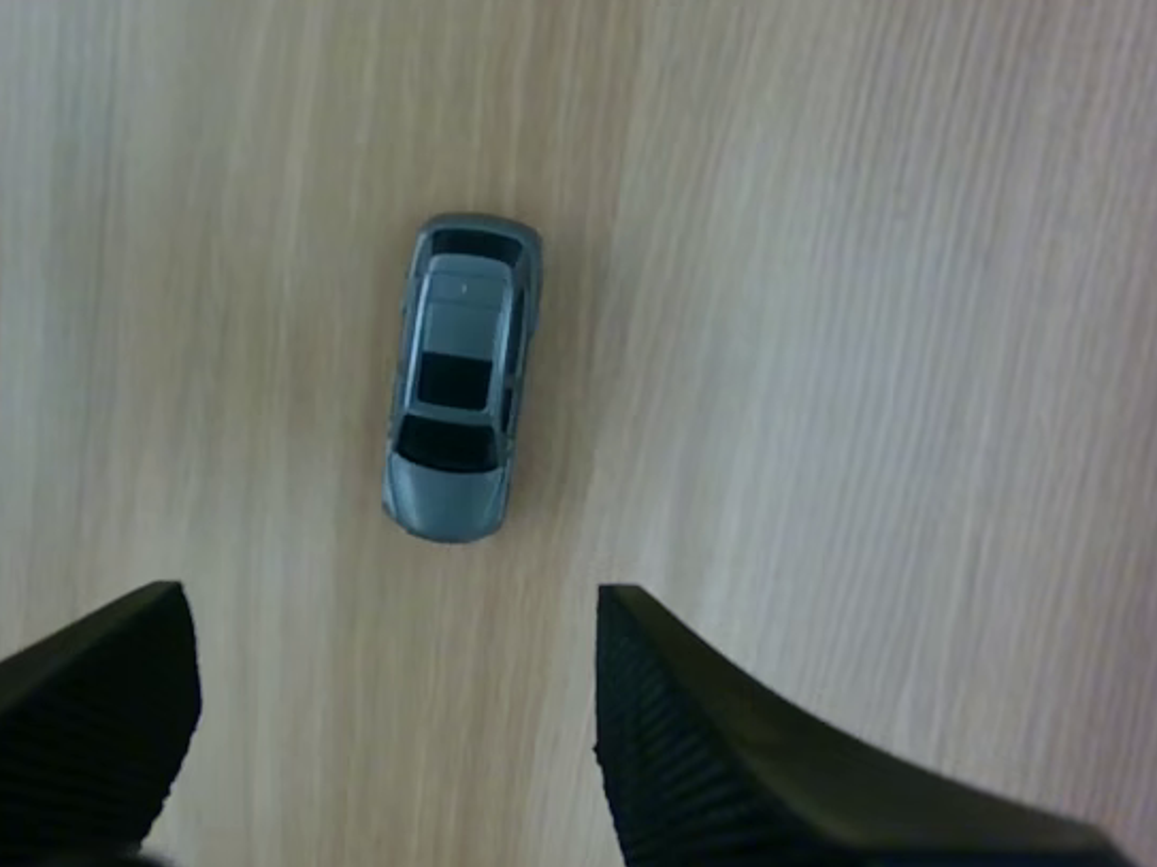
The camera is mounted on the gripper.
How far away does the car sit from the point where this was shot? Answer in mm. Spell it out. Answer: One hundred sixty-two millimetres.
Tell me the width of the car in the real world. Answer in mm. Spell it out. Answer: Twenty-five millimetres.
